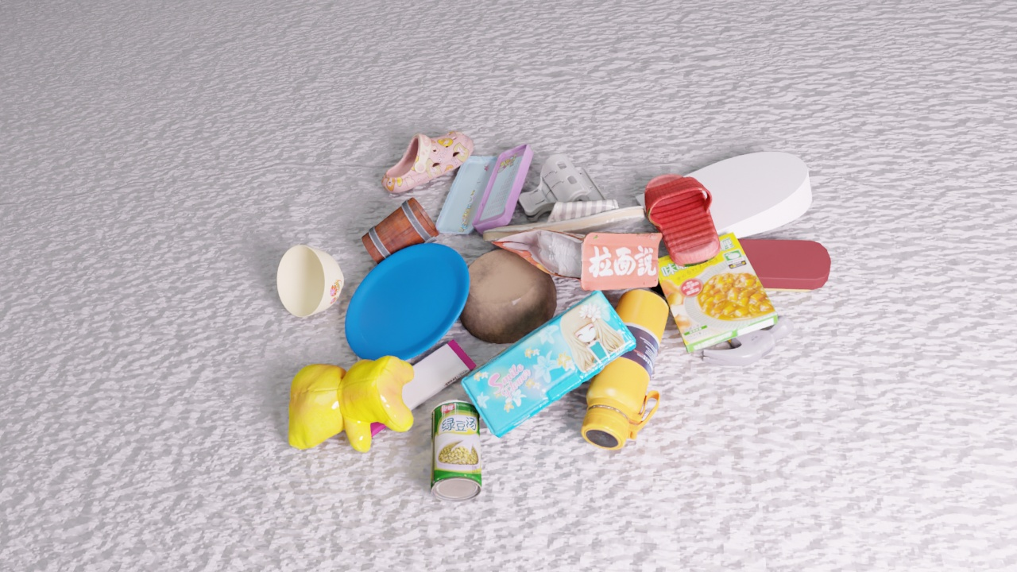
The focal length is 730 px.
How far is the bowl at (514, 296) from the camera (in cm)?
114.9
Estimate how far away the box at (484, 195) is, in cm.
134.2
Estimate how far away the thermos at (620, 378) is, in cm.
101.1
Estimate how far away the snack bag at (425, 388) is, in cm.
108.2
